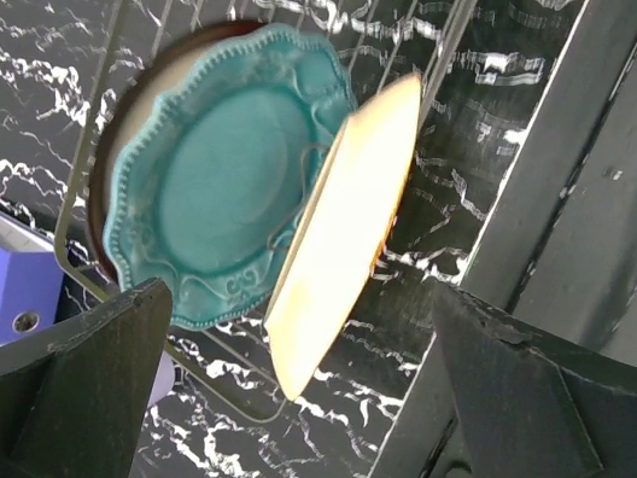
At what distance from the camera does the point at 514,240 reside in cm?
34.2

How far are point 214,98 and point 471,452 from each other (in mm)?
208

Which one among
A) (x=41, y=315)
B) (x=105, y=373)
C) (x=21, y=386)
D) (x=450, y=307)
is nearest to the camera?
(x=21, y=386)

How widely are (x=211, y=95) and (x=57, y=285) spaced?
0.420 meters

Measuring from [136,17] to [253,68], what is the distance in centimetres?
32.2

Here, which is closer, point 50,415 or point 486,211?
point 50,415

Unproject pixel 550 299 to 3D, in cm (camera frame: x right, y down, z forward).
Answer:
(16.1, 4.2, 32.9)

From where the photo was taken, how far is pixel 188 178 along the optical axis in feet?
0.903

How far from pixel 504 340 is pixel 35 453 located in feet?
0.283

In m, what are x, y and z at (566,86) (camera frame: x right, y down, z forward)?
(0.170, -0.105, 0.321)

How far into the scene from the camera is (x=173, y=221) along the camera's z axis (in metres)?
0.281

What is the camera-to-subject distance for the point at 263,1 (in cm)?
42.2

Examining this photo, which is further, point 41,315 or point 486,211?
point 41,315

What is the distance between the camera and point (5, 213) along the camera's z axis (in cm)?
61.5

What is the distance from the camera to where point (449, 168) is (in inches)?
14.08

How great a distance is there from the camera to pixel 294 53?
270mm

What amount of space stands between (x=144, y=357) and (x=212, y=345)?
1.172ft

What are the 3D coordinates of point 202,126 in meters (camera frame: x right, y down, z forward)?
(-0.066, -0.063, 0.261)

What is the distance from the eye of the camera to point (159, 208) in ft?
0.868

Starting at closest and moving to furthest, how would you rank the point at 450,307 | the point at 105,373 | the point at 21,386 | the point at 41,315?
the point at 21,386
the point at 105,373
the point at 450,307
the point at 41,315

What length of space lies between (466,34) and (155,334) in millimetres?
320

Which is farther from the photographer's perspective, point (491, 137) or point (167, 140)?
point (491, 137)

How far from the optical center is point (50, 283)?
545 millimetres
